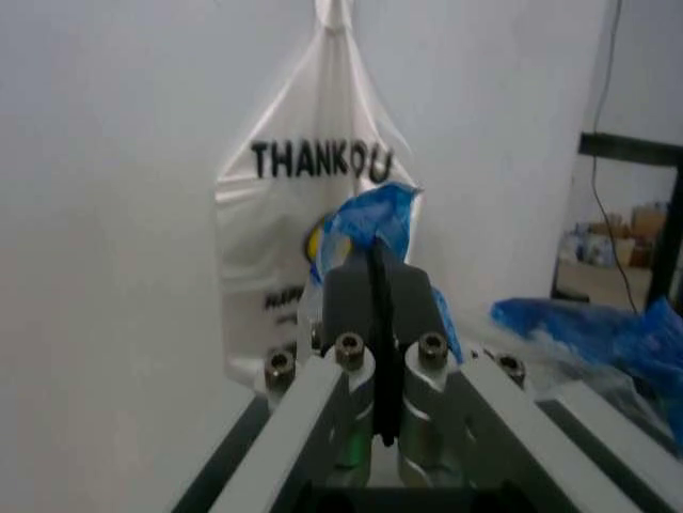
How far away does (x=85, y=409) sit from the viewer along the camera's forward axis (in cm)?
40.1

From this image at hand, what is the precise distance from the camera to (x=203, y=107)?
394 mm

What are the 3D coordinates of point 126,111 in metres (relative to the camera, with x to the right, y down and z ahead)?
(-0.227, -0.116, 0.366)

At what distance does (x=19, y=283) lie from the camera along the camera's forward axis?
35.6 cm

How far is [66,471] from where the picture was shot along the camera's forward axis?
1.328ft

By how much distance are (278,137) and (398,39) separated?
20.0cm

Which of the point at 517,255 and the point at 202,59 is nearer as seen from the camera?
the point at 202,59

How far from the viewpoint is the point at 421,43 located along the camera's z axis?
0.484m

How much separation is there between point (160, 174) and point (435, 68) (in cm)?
38.5

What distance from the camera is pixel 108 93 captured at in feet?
1.173

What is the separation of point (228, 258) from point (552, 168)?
57.5 centimetres

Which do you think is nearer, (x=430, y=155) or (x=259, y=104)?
(x=259, y=104)

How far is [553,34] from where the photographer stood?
571 mm

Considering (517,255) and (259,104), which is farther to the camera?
(517,255)

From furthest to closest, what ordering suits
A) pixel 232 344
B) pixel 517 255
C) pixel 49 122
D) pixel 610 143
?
pixel 610 143 → pixel 517 255 → pixel 232 344 → pixel 49 122

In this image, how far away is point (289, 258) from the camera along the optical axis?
17.67 inches

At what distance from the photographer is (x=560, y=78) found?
595mm

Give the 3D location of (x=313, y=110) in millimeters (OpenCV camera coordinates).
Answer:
(-31, -135, 426)

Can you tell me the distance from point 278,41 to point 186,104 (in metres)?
0.121

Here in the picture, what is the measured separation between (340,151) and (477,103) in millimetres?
244

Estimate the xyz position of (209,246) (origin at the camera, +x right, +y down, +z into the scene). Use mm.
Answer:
(-157, -10, 421)

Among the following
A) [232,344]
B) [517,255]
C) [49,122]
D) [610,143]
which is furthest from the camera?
[610,143]

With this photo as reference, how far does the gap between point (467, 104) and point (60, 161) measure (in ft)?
1.734
